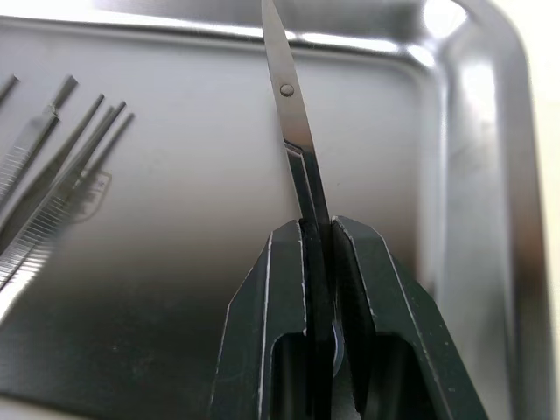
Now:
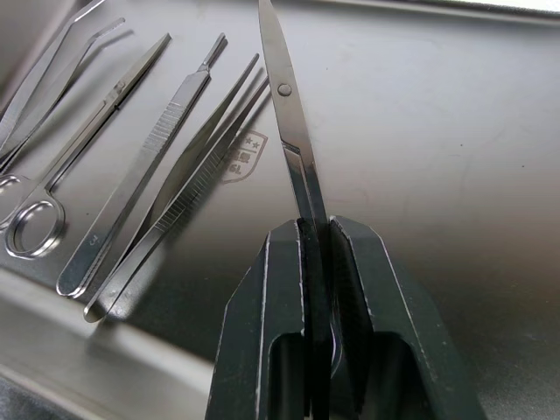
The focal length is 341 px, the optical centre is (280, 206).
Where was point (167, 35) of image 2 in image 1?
[12, 77]
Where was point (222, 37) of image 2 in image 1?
[68, 78]
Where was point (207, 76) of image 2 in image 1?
[53, 118]
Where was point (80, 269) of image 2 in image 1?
out of view
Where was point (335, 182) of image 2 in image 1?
[170, 216]
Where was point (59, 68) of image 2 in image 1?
out of view
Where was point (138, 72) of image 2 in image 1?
out of view
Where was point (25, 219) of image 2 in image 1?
out of view
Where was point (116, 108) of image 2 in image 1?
out of view
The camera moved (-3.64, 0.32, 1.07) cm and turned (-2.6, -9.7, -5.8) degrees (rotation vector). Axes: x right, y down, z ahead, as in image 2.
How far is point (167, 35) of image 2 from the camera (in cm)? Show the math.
Same point in image 1: (12, 77)
Lens distortion: too large to triangulate
Estimated depth ~ 16.2 cm
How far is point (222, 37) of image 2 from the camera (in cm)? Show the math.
Same point in image 1: (68, 78)
Lens distortion: small
With the camera's turn undone = (68, 78) rotated by (2.6, 9.7, 5.8) degrees = (151, 54)
Shift in x = 151 - 222 = -71 px
Pixels from centre = 151 - 280 = -129 px
Depth = (focal length * move right - pixels from centre * move ahead) / shift = (341 * (-3.64) - (-129) * 1.07) / (-71) = (-1241.24 - (-138.03)) / (-71) = -1103.21 / (-71) = 15.5 cm
